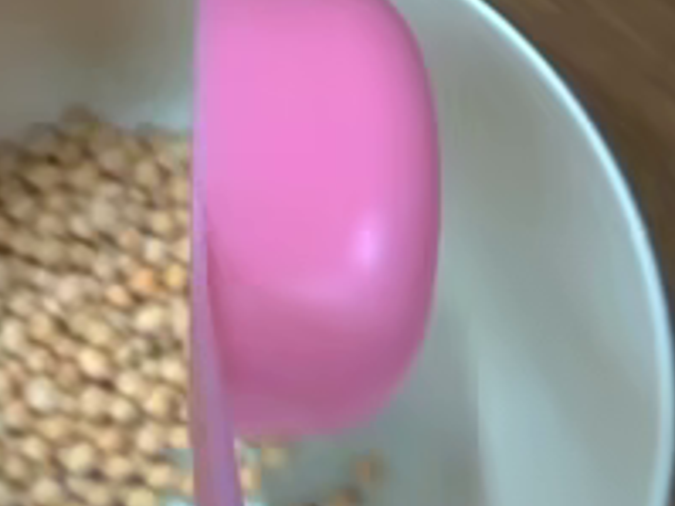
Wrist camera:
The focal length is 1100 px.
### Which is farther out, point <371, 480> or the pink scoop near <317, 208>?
point <371, 480>

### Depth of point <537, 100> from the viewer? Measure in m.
around 0.21m

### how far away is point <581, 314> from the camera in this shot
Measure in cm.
around 22cm

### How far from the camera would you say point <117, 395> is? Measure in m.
around 0.23m

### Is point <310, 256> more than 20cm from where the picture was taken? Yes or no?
no

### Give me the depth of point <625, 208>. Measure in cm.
around 21cm

